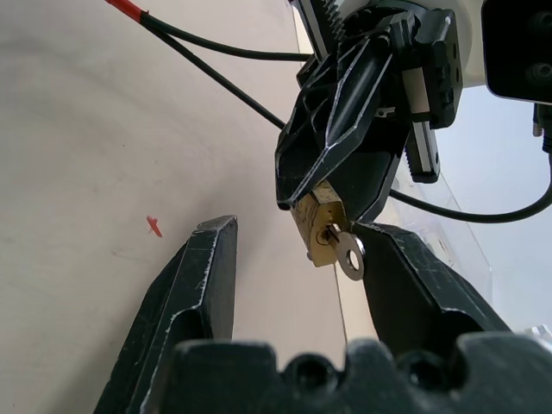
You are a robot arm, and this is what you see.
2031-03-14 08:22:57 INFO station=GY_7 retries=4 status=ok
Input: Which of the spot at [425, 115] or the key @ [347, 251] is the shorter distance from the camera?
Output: the key @ [347, 251]
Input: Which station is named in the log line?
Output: The station is GY_7.
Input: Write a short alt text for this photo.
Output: Robot grippers with a brass padlock and key
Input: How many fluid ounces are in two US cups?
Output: 16 fluid ounces
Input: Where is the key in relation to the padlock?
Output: The key is sticking out of the padlock's keyhole.
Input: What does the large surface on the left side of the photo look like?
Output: It is a plain, pale beige surface with a few faint smudges.
